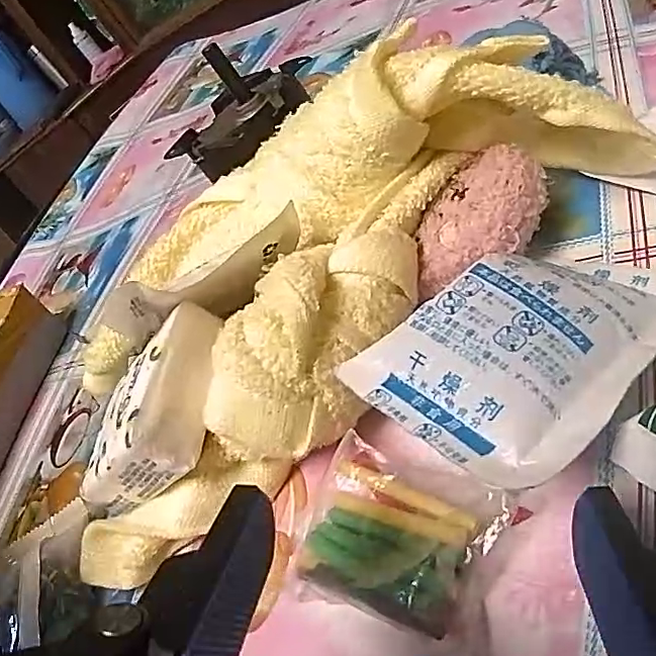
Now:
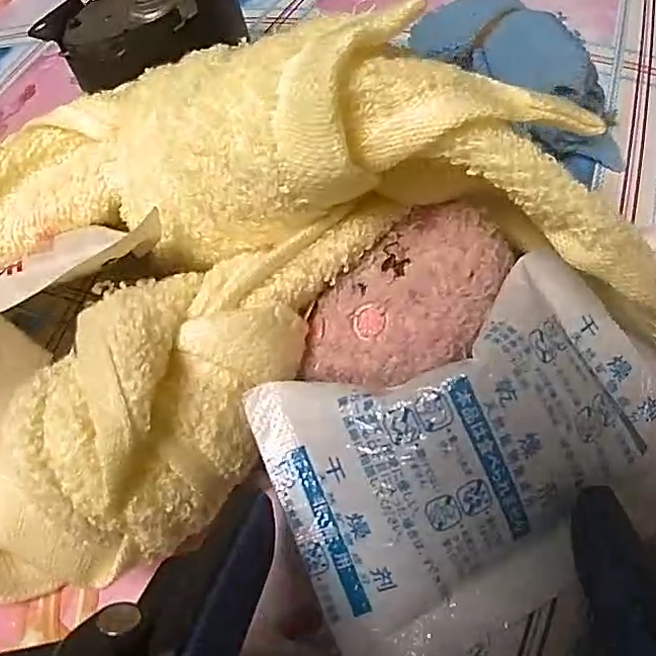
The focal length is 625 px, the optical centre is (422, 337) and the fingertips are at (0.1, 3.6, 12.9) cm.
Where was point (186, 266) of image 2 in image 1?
[322, 240]
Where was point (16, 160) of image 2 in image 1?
[183, 234]
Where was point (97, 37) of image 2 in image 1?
[219, 137]
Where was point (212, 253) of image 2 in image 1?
[339, 226]
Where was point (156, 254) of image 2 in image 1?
[301, 242]
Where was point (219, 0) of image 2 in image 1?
[296, 93]
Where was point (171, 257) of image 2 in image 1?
[311, 239]
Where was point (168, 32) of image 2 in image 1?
[268, 120]
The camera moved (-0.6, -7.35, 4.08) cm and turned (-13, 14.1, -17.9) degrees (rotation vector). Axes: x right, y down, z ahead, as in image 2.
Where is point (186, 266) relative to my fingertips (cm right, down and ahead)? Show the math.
Same point in image 1: (322, 240)
Lens distortion: large, but it has little effect on this depth
With the camera's turn undone = (322, 240) rotated by (13, -14.1, 17.9) degrees = (208, 19)
Parallax in y = 19 - 266 = -247 px
Pixels from centre = 19 - 337 = -318 px
Depth = (focal length * move down - pixels from centre * move ahead) / parallax = (625 * (-7.35) - (-318) * 4.08) / (-247) = (-4593.75 - (-1297.44)) / (-247) = -3296.31 / (-247) = 13.3 cm
Right of the camera ≈ -5.3 cm
Down from the camera ≈ -1.6 cm
Offset = (right, down, depth) - fingertips = (-5.3, -1.6, 13.3) - (0.1, 3.6, 12.9) = (-5.4, -5.2, 0.4) cm
Between the fingers? no
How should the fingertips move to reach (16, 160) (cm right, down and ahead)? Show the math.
Same point in image 1: (183, 234)
Lens distortion: too large to triangulate
Depth by eye ≈ 14.9 cm
Right of the camera ≈ -11.9 cm
Down from the camera ≈ -5.2 cm
Offset = (right, down, depth) - fingertips = (-11.9, -5.2, 14.9) - (0.1, 3.6, 12.9) = (-12.0, -8.8, 2.0) cm
Between the fingers? no
